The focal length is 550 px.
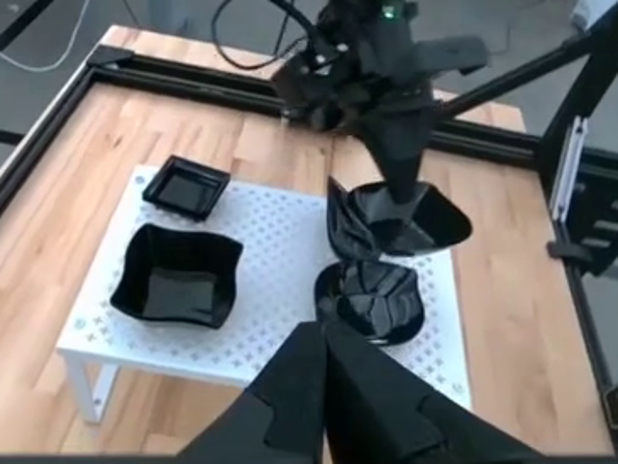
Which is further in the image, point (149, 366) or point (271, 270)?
point (271, 270)

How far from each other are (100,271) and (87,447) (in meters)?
0.167

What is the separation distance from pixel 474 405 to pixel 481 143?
470 millimetres

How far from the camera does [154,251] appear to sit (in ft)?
1.451

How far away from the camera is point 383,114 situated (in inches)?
16.23

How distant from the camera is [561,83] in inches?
111.36

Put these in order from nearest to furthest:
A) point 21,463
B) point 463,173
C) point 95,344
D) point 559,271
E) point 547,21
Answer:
point 21,463 → point 95,344 → point 559,271 → point 463,173 → point 547,21

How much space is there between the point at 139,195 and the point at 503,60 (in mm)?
2993

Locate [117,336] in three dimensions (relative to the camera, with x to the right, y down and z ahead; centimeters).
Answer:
(-14.7, 8.0, 40.8)

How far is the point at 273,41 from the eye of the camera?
278.3 centimetres

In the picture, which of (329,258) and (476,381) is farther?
(476,381)

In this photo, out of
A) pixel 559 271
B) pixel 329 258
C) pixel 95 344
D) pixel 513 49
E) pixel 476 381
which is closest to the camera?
pixel 95 344

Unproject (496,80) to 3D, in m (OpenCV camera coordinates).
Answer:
(0.270, -0.218, 0.817)

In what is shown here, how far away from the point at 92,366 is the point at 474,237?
518 millimetres

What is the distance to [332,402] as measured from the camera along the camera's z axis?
0.287 feet

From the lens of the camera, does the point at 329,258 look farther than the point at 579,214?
No

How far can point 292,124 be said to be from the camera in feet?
2.867

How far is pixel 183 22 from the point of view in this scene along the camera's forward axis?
9.041ft

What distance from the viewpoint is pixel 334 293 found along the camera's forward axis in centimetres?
43.8

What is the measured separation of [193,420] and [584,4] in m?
3.830

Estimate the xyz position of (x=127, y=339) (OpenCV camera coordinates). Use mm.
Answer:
(-139, 82, 408)

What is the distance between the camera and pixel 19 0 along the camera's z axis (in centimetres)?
267.6

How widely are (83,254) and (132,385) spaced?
18.2 centimetres
